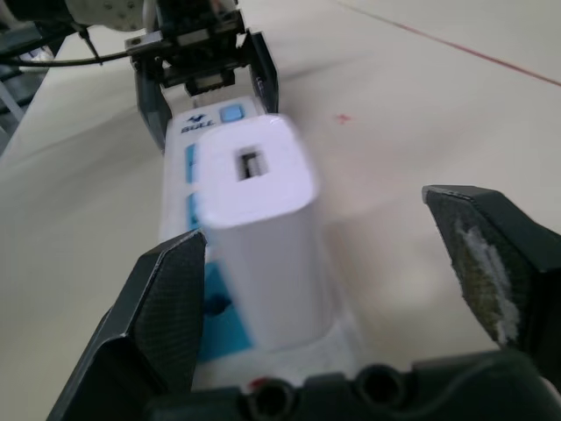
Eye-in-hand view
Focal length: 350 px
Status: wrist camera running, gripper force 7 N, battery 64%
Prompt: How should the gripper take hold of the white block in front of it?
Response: Close the jaws gently on its two opposite sides and keep them clear of the slot on top.

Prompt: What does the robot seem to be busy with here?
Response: Handling a plug-in charger

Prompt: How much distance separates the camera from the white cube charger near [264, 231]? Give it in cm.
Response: Around 7.2 cm

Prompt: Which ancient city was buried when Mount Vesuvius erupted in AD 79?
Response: Pompeii was buried by that eruption, along with nearby Herculaneum.

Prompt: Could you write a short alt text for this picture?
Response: A blurry white block with a slot in its top sits between dark gripper jaws, above a white and blue item on a pale table.

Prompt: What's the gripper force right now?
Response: 7 N

